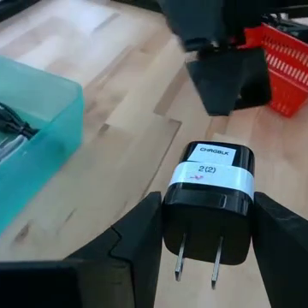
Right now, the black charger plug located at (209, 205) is 0.020 m from the gripper tips.
